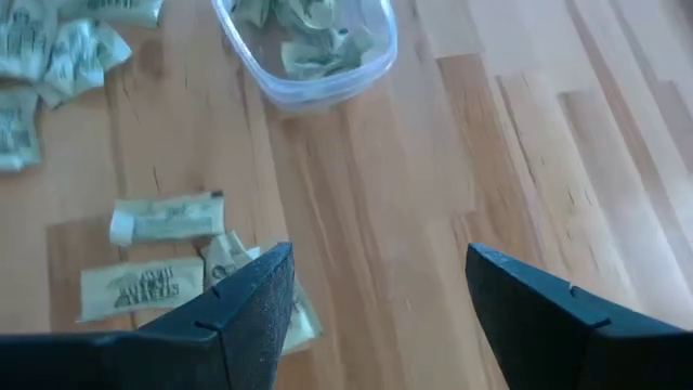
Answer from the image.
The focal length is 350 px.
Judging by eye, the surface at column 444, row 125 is 25 cm from the camera.
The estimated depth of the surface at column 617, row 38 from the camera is 30 cm.
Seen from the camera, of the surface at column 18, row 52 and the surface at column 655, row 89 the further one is the surface at column 655, row 89.
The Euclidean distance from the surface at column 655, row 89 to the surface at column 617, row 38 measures 5 cm.
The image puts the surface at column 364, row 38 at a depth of 24 cm.
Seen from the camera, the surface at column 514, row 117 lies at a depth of 26 cm.
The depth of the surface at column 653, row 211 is 26 cm.
